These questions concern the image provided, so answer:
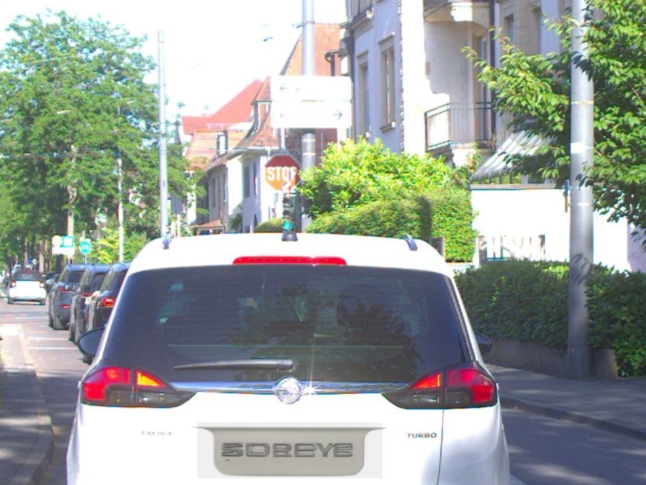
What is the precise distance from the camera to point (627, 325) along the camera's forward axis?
27691mm

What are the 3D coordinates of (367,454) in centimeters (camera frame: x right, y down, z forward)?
(17, 81, 899)

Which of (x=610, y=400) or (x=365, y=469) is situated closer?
(x=365, y=469)

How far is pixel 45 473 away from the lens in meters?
15.4

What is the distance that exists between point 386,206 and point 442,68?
54.6ft

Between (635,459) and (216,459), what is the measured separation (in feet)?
33.1

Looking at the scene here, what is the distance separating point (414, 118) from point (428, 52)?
8.76ft

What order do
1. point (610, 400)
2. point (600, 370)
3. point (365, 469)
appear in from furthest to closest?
point (600, 370) → point (610, 400) → point (365, 469)

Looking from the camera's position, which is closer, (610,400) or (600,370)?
(610,400)

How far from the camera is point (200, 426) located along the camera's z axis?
8.84 m

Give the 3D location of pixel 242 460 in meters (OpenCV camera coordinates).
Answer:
(-0.33, 0.88, 9.49)

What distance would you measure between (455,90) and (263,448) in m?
52.0

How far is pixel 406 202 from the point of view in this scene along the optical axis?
43.0 metres

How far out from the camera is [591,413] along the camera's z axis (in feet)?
74.8

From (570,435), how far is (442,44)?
4030 centimetres

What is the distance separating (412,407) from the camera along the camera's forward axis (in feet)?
29.1

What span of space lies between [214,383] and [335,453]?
1.82 feet

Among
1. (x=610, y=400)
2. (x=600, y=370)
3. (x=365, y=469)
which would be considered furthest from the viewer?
(x=600, y=370)

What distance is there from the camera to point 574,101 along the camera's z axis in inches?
1110

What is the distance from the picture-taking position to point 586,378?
2836 cm

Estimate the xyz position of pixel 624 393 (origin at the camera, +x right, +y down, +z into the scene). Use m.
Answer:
(3.27, 1.62, 25.28)

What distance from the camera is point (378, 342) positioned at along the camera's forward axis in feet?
29.2

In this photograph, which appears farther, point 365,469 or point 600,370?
point 600,370
